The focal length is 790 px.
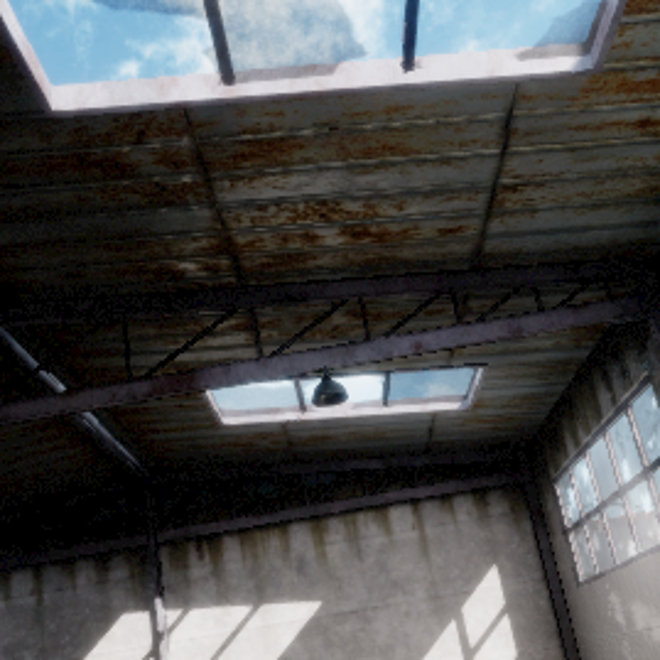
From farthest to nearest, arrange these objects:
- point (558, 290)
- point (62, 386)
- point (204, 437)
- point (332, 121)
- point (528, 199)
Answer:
point (204, 437) → point (62, 386) → point (558, 290) → point (528, 199) → point (332, 121)

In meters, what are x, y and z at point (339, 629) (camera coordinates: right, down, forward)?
(0.20, 6.02, 15.07)

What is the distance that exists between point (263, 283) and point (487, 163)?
120 inches

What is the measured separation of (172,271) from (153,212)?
1153 millimetres

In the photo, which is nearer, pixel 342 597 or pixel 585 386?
pixel 585 386

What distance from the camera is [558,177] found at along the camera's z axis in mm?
7897

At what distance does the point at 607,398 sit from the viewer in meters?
11.4

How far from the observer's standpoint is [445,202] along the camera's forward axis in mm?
8150

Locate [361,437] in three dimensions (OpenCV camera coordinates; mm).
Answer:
(620, 2151, 15109)

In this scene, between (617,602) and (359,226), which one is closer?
(359,226)

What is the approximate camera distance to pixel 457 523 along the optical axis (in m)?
15.9

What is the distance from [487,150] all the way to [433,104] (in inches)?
33.9

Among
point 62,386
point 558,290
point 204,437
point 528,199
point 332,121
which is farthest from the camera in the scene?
point 204,437

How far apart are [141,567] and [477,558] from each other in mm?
6936

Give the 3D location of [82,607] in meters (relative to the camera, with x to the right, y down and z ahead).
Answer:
(-5.08, 5.71, 15.47)

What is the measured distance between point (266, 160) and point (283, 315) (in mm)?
3110

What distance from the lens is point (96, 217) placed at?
8.01m

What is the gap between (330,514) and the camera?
52.4 feet

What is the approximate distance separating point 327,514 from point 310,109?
1071cm

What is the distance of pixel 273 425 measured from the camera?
14.1 meters

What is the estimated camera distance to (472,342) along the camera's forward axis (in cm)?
900

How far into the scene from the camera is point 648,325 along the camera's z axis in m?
9.75

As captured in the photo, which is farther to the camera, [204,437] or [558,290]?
[204,437]
